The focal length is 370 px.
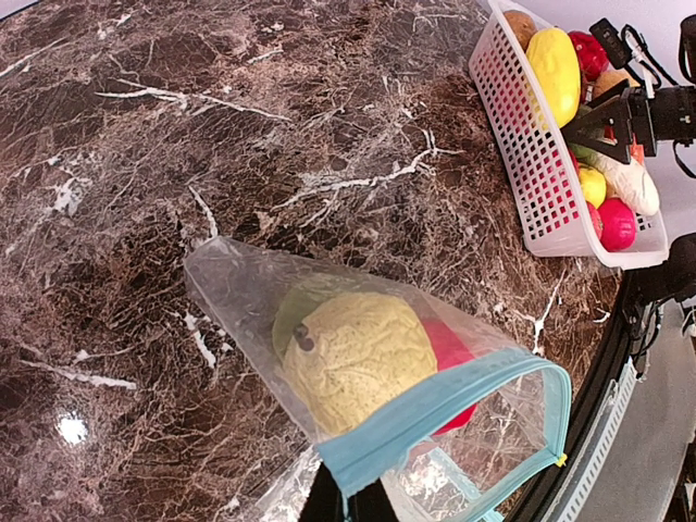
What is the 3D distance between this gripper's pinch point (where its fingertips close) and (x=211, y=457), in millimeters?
164

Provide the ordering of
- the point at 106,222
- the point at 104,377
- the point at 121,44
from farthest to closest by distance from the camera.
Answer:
the point at 121,44 > the point at 106,222 > the point at 104,377

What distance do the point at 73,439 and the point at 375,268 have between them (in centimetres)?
25.7

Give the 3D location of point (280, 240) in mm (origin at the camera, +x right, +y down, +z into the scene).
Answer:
(-43, -16, 272)

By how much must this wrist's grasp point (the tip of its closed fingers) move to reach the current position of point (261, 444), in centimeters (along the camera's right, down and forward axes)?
(-5.4, 6.8, 13.5)

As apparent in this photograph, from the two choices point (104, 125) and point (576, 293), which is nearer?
point (104, 125)

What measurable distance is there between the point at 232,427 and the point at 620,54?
1.579 feet

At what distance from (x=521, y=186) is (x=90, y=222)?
1.325ft

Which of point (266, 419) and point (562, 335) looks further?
point (562, 335)

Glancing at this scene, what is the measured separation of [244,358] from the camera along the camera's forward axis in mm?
239

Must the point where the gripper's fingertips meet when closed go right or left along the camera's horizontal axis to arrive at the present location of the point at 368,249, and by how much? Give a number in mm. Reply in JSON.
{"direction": "right", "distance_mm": 21}

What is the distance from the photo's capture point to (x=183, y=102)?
0.881ft

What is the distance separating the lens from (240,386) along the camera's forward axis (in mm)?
233

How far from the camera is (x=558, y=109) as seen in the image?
302 millimetres

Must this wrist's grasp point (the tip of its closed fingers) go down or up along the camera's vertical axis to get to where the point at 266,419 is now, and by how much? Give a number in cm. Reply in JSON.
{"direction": "down", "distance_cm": 5.2}

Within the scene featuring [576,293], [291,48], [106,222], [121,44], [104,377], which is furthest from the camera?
[576,293]

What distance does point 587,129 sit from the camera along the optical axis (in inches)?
12.65

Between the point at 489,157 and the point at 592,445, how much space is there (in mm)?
382

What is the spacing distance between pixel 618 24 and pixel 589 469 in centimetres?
70.4

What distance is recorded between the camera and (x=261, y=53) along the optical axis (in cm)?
31.2

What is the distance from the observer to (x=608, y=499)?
0.347 metres

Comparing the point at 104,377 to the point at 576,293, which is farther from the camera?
the point at 576,293

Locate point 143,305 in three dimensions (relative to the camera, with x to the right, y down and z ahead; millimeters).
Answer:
(-129, 28, 221)

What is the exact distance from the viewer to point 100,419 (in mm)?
190

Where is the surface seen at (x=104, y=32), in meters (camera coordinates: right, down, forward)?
(-0.218, -0.214, 0.254)

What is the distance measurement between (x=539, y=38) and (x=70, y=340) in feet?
1.633

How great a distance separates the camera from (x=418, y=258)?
0.316 meters
